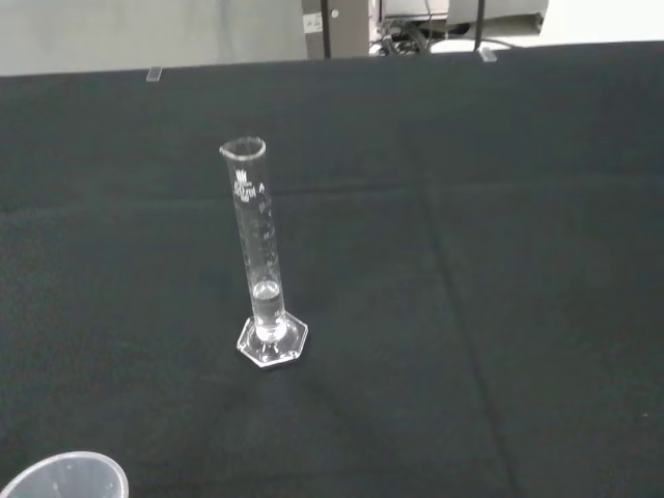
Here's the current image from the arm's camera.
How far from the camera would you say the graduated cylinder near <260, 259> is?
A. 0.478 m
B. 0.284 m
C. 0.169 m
A
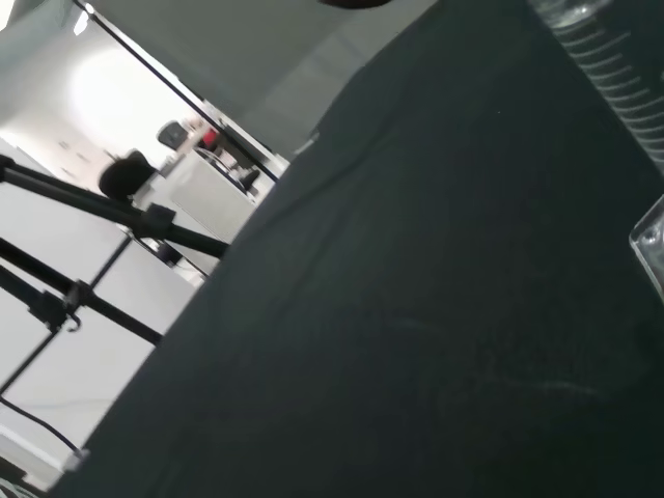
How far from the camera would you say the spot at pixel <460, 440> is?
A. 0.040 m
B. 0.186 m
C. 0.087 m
B
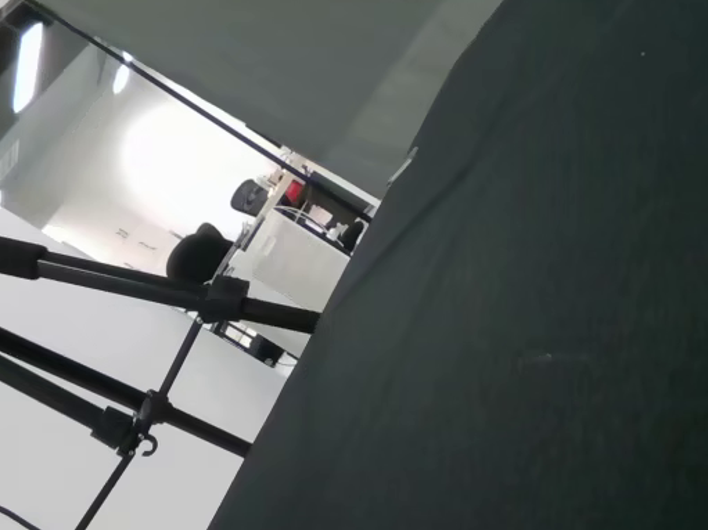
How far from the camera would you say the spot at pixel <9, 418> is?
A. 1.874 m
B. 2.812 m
A
